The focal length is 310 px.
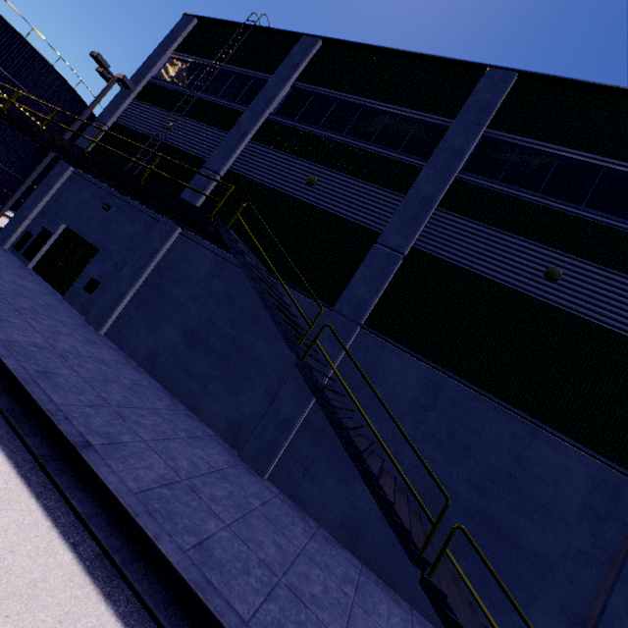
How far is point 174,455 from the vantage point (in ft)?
22.3

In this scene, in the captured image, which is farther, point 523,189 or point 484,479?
point 523,189

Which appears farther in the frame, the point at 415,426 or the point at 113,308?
the point at 113,308

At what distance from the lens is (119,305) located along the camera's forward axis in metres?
11.5

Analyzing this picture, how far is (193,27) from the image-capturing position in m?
16.4

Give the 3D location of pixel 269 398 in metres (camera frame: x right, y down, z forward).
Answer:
(-1.31, 2.49, 9.22)

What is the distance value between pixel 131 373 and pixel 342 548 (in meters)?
7.68

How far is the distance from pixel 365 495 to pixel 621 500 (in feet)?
17.7

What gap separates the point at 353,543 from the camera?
7.59 metres

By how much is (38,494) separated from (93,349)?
6.17m

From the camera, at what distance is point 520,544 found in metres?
6.82

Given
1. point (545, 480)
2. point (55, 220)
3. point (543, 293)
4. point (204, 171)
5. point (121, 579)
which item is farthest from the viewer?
point (55, 220)

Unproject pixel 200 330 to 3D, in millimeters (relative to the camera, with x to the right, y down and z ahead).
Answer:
(-3804, 543, 10539)

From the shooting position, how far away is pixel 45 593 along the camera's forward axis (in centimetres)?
333

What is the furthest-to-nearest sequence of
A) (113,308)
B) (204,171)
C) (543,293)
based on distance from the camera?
(204,171) > (113,308) > (543,293)

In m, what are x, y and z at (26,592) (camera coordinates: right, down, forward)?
(-2.96, 2.86, 3.23)

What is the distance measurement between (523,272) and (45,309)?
1463cm

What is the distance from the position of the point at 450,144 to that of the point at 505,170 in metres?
1.87

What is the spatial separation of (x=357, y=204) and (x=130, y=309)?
9.03m

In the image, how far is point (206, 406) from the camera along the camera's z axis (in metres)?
9.63

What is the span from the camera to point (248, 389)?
31.1ft

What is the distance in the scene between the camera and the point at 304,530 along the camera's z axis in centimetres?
723

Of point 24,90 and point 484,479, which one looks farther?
point 24,90
